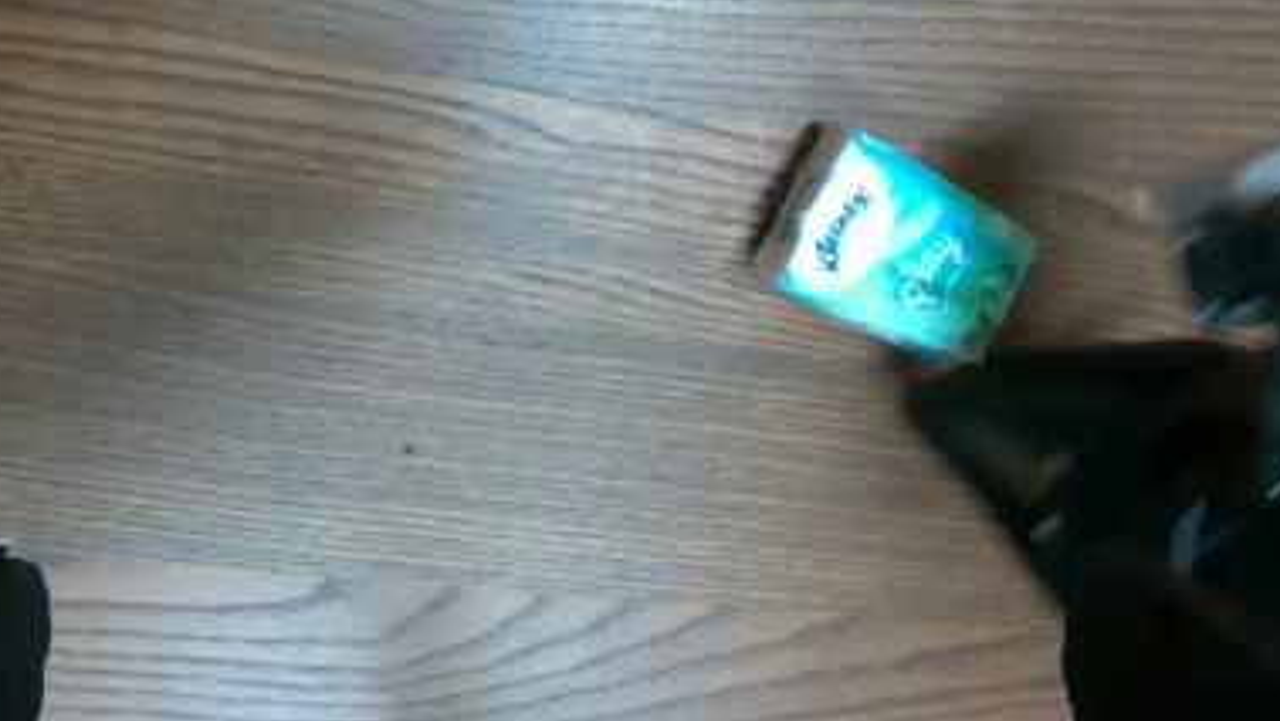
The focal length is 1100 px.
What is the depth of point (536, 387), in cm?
34.9
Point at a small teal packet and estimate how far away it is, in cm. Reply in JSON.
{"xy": [885, 248], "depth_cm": 32.9}
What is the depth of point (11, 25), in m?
0.305
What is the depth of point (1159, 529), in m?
0.254
